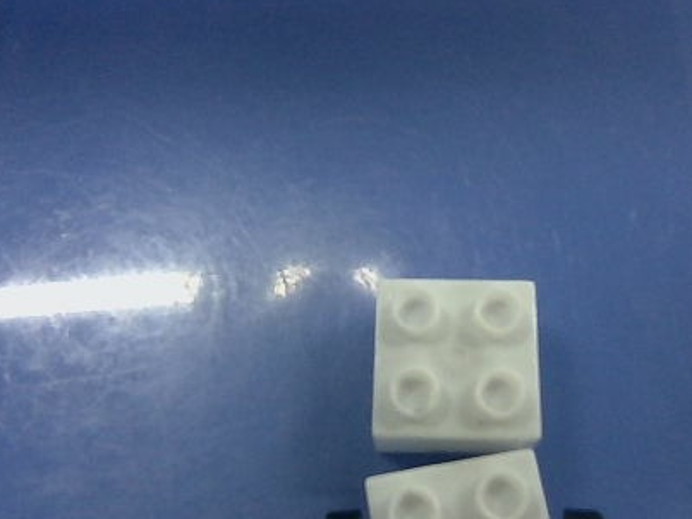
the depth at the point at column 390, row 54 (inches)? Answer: 8.0 inches
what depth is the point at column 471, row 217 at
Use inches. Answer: 7.2 inches
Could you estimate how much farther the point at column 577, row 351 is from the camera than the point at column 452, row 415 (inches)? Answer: 0.9 inches
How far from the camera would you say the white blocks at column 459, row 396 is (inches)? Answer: 5.8 inches
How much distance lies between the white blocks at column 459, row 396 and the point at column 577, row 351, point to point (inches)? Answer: 1.4 inches
